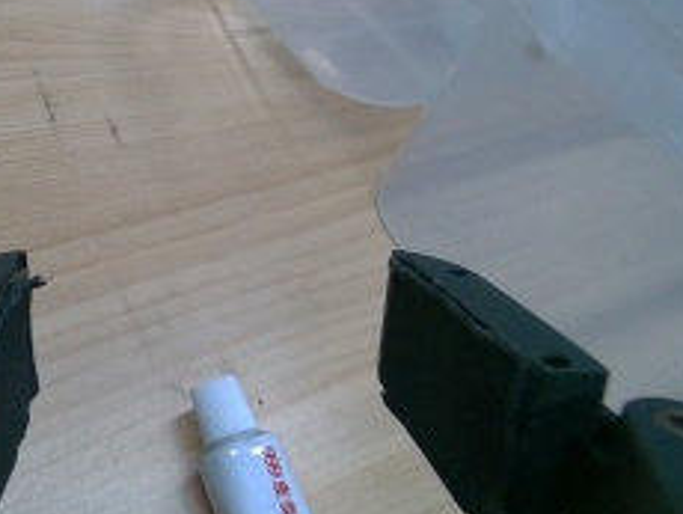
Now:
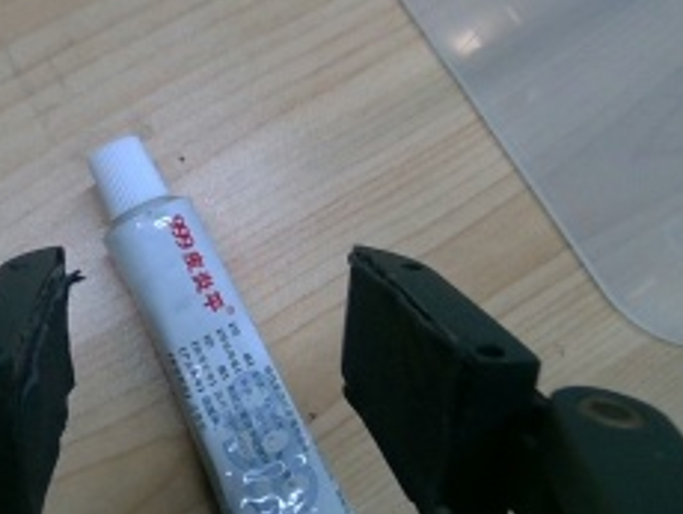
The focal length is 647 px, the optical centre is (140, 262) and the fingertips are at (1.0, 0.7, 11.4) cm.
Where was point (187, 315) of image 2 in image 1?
out of view
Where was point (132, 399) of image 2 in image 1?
out of view
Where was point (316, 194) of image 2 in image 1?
[372, 450]
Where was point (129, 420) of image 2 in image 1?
out of view
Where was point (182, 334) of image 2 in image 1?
out of view
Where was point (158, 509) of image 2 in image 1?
out of view
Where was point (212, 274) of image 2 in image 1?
[296, 504]
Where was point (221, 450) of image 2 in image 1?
out of view
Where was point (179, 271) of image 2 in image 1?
[268, 497]
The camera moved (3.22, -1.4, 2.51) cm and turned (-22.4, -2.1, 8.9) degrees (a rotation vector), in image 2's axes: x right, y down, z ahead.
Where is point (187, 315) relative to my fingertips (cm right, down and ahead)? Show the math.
In image 1: out of view, so can't triangulate
Depth by eye ≈ 13.7 cm
Right of the camera = (x − centre x) × depth / focal length = (187 − 140) × 13.7 / 647 = 1.0 cm
Down from the camera = (y − centre y) × depth / focal length = (315 − 262) × 13.7 / 647 = 1.1 cm
From the fingertips = (right, down, depth) − fingertips = (1.0, 1.1, 13.7) − (1.0, 0.7, 11.4) = (0.0, 0.4, 2.3) cm
If I closed now, would that point be between the fingertips? no
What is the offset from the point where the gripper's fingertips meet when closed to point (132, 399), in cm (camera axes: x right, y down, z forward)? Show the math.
In image 1: out of view, so can't triangulate
Depth by eye ≈ 15.0 cm
Right of the camera = (x − centre x) × depth / focal length = (132 − 140) × 15.0 / 647 = -0.2 cm
Down from the camera = (y − centre y) × depth / focal length = (399 − 262) × 15.0 / 647 = 3.2 cm
From the fingertips = (right, down, depth) − fingertips = (-0.2, 3.2, 15.0) − (1.0, 0.7, 11.4) = (-1.2, 2.5, 3.6) cm
If I closed now, would that point be between the fingertips? no
